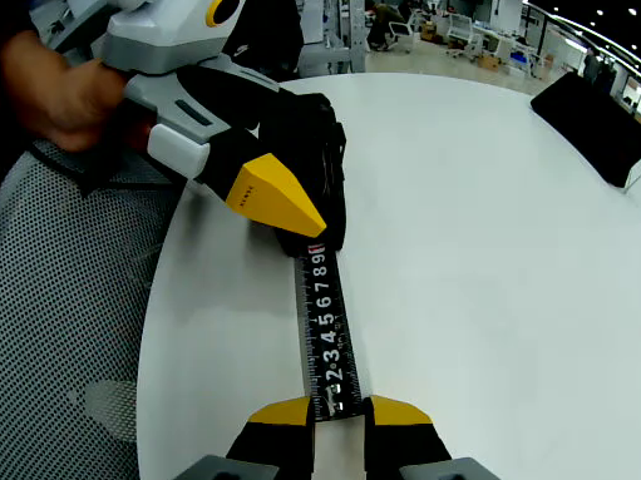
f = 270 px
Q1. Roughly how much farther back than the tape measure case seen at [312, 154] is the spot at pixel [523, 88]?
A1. approx. 202.9 cm

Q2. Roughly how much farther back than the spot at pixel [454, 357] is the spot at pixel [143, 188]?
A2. approx. 8.6 cm

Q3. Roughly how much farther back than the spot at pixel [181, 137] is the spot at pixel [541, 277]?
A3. approx. 4.0 cm

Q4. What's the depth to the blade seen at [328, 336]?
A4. approx. 11.6 cm

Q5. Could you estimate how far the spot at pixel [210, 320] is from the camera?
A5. approx. 15.6 cm

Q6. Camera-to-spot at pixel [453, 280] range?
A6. approx. 15.5 cm

